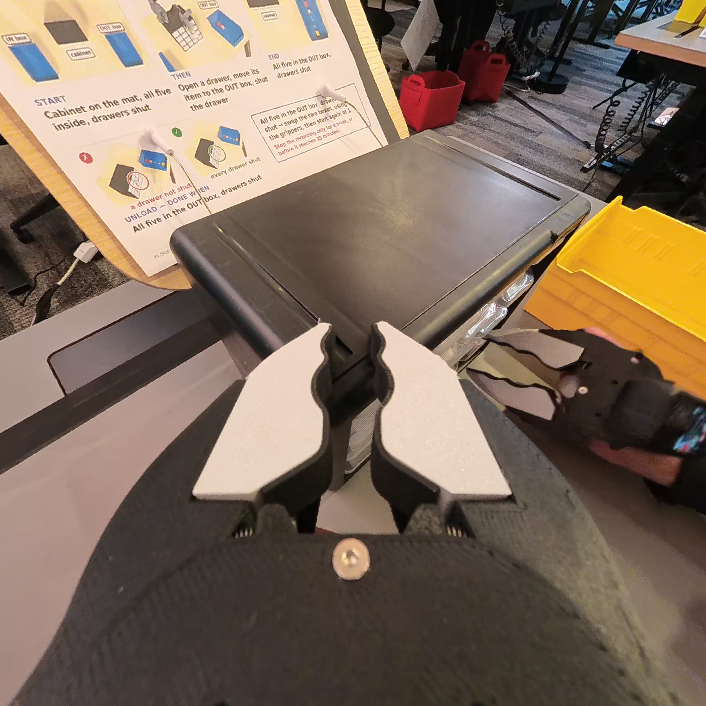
Verify: the yellow bin at pixel (630, 275) has smaller depth from the camera than the grey table at pixel (76, 477). Yes or no?

no

Quick one: depth of the spot at pixel (107, 596) in m?

Roughly 0.048 m from the viewpoint.

farther from camera: the spot at pixel (327, 263) or the spot at pixel (211, 459)?

The spot at pixel (327, 263) is the farther one.

Could you estimate how far the spot at pixel (673, 56) is from the camera in m?

It's 1.089 m away.

is the camera less than 0.7 m away from the spot at pixel (493, 387)
Yes or no?

yes

Find the distance between the spot at pixel (525, 226) and the camera. Measure in m.

The spot at pixel (525, 226) sits about 0.201 m away.

